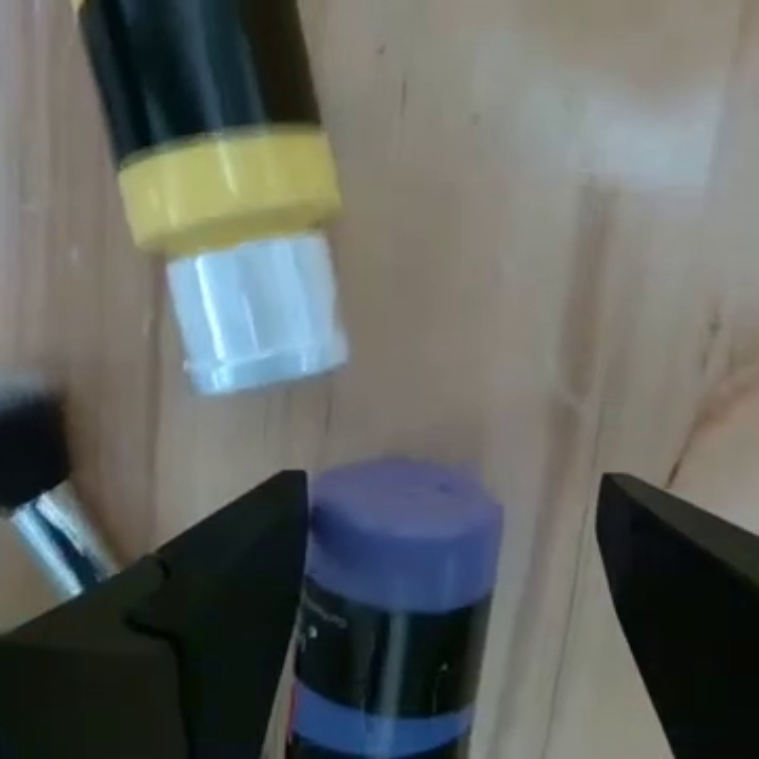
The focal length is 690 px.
Input: If the yellow bottle @ (211,171) were pushed directly away from the purple-capped paint bottle @ (391,580), would it move to the left or right in the image?
A. right B. left
Output: B
Input: If y counts upward from the bottom of the image, does max(y of the purple-capped paint bottle @ (391,580), y of the fluffy-headed brush @ (1,456)) equal the y of the purple-capped paint bottle @ (391,580)?
A. yes B. no
Output: B
Input: Suppose I rotate this shot 90° clockwise to make it portrait. Will the yellow bottle @ (211,171) sit lower or higher in the frame than the fluffy-headed brush @ (1,456)?
A. lower B. higher
Output: A
Input: Suppose the fluffy-headed brush @ (1,456) stays put and the gripper edges left from the camera's view. Does the gap between them shrink?
A. yes B. no
Output: A
